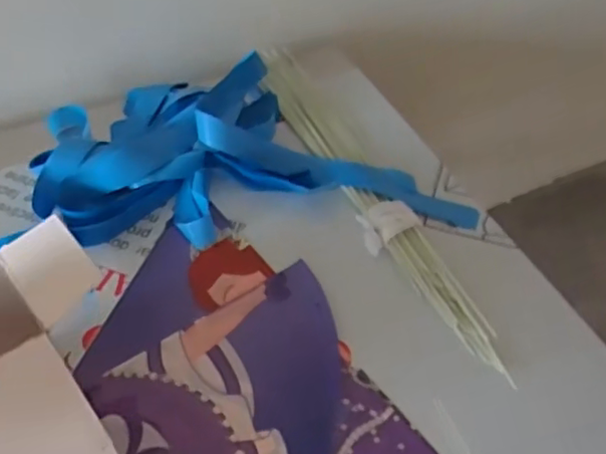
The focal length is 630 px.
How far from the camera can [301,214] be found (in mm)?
569

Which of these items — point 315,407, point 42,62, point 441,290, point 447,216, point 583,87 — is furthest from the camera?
point 583,87

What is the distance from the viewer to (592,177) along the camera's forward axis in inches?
50.20

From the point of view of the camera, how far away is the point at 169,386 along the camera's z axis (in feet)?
1.50

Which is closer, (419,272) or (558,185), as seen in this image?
(419,272)

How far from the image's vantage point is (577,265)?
1299 mm

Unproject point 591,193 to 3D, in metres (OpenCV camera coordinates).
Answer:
(0.586, -0.068, 1.279)

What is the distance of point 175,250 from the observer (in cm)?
53.7

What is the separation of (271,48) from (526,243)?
0.78 meters

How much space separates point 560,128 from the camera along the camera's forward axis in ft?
4.13

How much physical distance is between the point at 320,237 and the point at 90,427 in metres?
0.27

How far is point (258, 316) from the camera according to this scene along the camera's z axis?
0.49 metres

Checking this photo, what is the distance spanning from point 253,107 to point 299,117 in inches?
2.02

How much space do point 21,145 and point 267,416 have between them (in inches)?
15.34

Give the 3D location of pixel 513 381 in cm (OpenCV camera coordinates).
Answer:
(14.9, 11.0, 44.7)

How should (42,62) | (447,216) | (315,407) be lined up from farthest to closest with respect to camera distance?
(42,62), (447,216), (315,407)

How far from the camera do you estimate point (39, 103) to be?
0.63m

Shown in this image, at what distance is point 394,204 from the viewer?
550 millimetres

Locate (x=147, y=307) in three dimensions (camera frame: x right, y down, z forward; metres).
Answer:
(-0.123, 0.064, 0.499)

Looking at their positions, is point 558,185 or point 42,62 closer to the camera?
point 42,62

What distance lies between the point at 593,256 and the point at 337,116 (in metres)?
0.88

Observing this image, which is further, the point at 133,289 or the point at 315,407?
the point at 133,289

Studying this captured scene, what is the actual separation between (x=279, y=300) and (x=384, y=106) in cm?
26.2
